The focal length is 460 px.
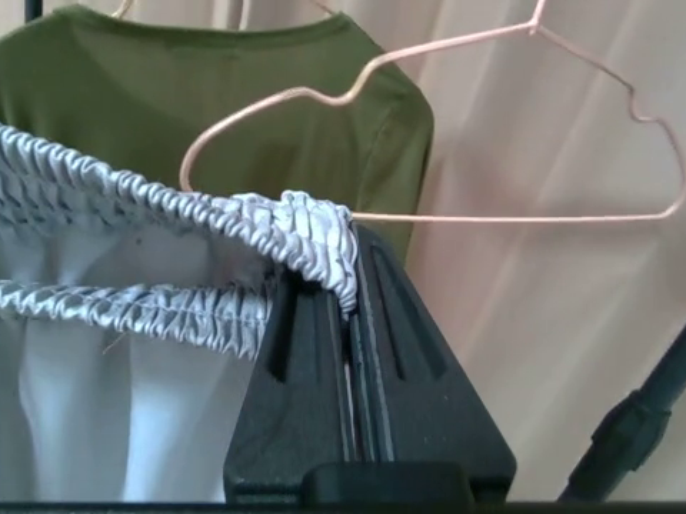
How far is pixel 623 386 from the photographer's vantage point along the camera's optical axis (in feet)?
1.739

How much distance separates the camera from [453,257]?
56.2 centimetres

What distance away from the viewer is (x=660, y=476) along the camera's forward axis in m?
0.547

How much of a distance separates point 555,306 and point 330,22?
404 millimetres

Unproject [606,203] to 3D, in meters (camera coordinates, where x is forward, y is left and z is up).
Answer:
(0.479, -0.262, 0.053)

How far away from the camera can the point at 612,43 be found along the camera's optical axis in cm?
43.2

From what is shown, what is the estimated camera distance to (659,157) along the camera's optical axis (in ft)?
1.471

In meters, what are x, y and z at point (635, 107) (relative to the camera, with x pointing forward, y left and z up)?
(0.442, -0.268, 0.137)

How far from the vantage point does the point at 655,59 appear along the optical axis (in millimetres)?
423

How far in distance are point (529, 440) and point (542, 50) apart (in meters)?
0.459

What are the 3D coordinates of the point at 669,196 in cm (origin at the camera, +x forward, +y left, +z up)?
(45.6, -30.7, 5.7)

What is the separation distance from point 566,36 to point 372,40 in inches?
7.55

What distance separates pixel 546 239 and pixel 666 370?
23.2 centimetres

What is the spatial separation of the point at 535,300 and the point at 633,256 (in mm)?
106

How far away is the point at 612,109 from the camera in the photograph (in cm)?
44.9

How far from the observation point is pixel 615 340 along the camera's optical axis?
1.706 feet

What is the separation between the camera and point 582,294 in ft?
1.700

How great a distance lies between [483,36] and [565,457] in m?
0.501
